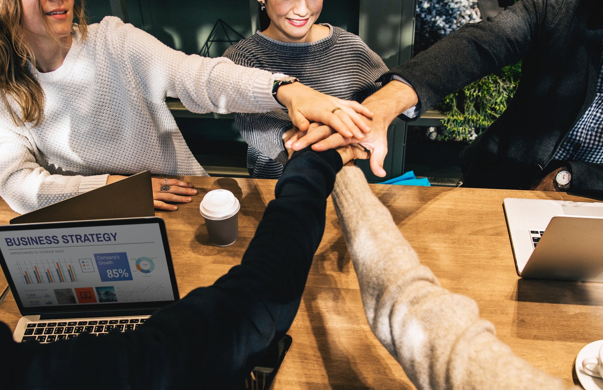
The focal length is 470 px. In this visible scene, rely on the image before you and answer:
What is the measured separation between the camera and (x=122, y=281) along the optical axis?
1.12m

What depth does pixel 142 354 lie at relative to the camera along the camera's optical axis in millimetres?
644

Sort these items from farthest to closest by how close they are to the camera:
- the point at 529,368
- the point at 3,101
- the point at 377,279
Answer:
the point at 3,101 → the point at 377,279 → the point at 529,368

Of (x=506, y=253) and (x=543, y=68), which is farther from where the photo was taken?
(x=543, y=68)

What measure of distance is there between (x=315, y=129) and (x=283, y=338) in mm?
552

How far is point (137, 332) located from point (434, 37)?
2657 millimetres

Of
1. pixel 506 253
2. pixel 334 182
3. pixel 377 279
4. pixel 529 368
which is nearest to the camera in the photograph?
pixel 529 368

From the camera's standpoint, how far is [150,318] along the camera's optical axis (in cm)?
70

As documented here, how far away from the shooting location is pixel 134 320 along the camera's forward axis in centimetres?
113

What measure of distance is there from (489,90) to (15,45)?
2.25 m

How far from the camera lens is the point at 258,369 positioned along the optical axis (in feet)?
3.30

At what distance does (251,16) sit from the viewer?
2.86m

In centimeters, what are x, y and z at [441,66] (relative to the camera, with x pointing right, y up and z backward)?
(49, 45, -164)

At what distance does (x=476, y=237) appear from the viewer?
4.41 ft

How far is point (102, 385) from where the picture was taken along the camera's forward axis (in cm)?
62

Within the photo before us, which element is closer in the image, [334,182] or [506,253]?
[334,182]

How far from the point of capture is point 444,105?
2.80 m

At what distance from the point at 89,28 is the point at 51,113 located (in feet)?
1.15

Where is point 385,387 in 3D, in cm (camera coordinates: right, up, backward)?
(18, -40, -98)

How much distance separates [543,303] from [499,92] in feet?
5.86

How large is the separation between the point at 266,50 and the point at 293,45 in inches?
4.5

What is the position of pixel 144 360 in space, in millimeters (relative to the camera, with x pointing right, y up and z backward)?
(-211, -223, -640)
